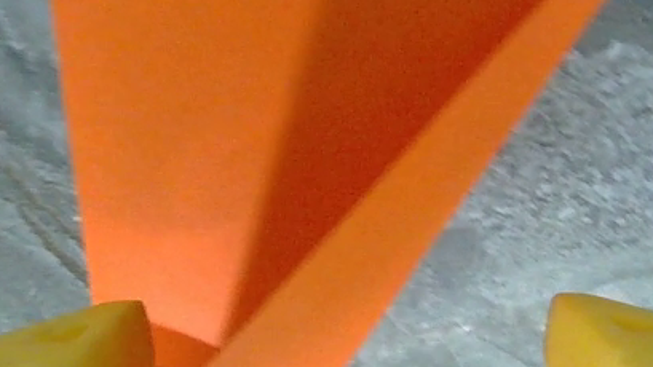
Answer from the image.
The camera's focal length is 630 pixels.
Give the straight-line distance between the paper plane near [292, 75] and the tool tip. I need it in inches.
Answer: 1.9 in
